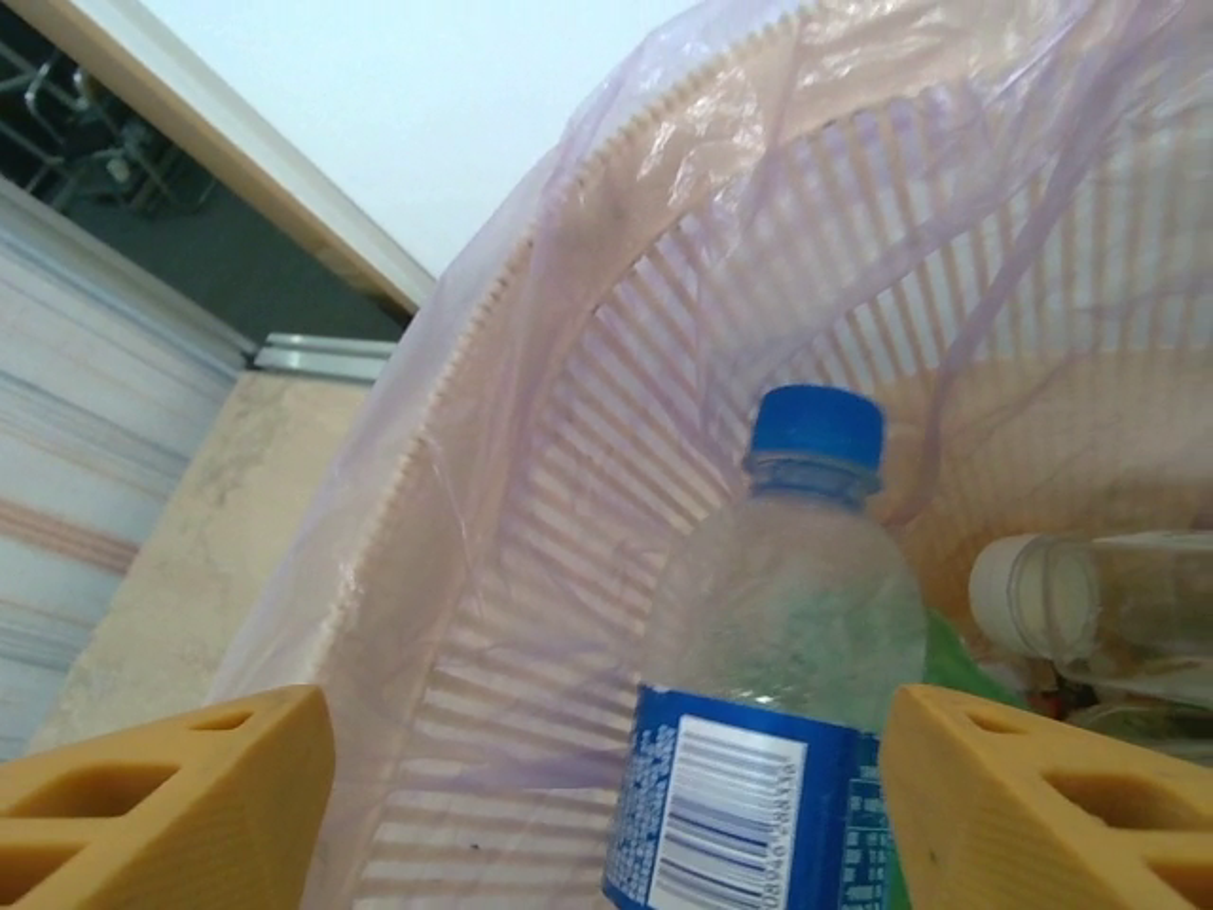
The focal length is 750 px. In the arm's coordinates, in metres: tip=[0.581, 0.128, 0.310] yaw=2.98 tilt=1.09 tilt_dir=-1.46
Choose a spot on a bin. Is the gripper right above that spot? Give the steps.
Bin: at (937, 207)
Spot straight below the gripper: (746, 780)
Gap right in the picture ≈ 0.055 m
Gap up in the picture ≈ 0.085 m
Picture right, in the arm's axes = (cos(yaw), sin(yaw)) = (cos(2.98), sin(2.98)) = (-0.987, 0.161)
Picture up, in the arm's axes = (-sin(yaw), cos(yaw)) = (-0.161, -0.987)
Move = gap right · picture right + gap up · picture up = 0.055 · (-0.987, 0.161) + 0.085 · (-0.161, -0.987) = (-0.068, -0.075) m
New position = tip + move = (0.581, 0.128) + (-0.068, -0.075) = (0.513, 0.053) m
Distance to move = √((-0.068)² + (-0.075)²) = 0.101 m
Lined up (within 0.02 m)? 0.101 ≥ 0.02, so no
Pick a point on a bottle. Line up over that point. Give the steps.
Bottle: at (789, 617)
Spot straight below the gripper: (746, 780)
Gap right in the picture ≈ 0.011 m
Gap up in the picture ≈ 0.029 m
Picture right, in the arm's axes = (cos(yaw), sin(yaw)) = (cos(2.98), sin(2.98)) = (-0.987, 0.161)
Picture up, in the arm's axes = (-sin(yaw), cos(yaw)) = (-0.161, -0.987)
Move = gap right · picture right + gap up · picture up = 0.011 · (-0.987, 0.161) + 0.029 · (-0.161, -0.987) = (-0.016, -0.027) m
New position = tip + move = (0.581, 0.128) + (-0.016, -0.027) = (0.565, 0.101) m
Distance to move = √((-0.016)² + (-0.027)²) = 0.031 m
Lined up before moving (within 0.02 m)? 0.031 ≥ 0.02, so no
